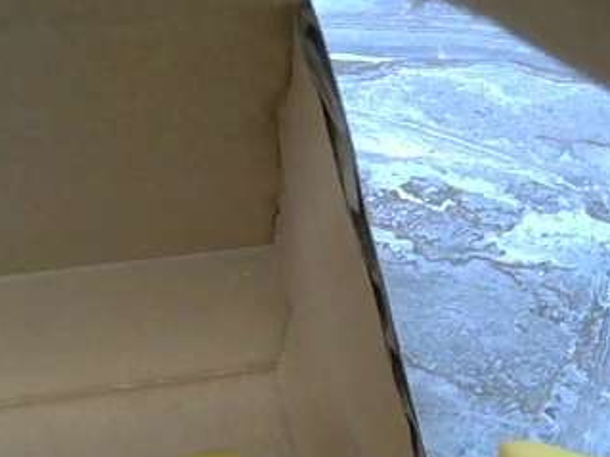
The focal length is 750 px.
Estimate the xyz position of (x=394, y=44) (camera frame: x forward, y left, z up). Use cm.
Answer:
(38.7, -4.7, 9.6)

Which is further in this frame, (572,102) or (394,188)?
(572,102)

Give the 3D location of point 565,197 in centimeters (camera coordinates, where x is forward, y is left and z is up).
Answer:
(29.6, -10.6, 1.2)

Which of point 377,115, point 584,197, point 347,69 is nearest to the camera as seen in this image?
point 584,197

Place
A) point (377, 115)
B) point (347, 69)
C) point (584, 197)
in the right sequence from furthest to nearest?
point (347, 69)
point (377, 115)
point (584, 197)

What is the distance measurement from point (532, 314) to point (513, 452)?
17.7 centimetres

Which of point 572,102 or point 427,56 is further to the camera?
point 427,56

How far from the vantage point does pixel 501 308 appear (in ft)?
0.843

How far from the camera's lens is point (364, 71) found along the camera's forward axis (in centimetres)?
36.9

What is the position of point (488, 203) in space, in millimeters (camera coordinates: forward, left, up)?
(296, -74, 10)

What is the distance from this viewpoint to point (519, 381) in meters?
0.235

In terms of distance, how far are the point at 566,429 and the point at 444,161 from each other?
0.431ft

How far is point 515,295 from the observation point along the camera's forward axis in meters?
0.261

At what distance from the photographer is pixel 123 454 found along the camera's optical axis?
212mm

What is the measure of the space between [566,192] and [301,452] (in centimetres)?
16.3

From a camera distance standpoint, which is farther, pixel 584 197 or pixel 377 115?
pixel 377 115

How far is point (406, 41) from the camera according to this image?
390 millimetres

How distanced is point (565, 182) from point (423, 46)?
0.395 ft

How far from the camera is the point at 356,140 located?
0.330m

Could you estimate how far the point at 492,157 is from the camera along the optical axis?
316mm

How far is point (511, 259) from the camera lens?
27.4 cm

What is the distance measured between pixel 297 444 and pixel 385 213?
0.114 meters
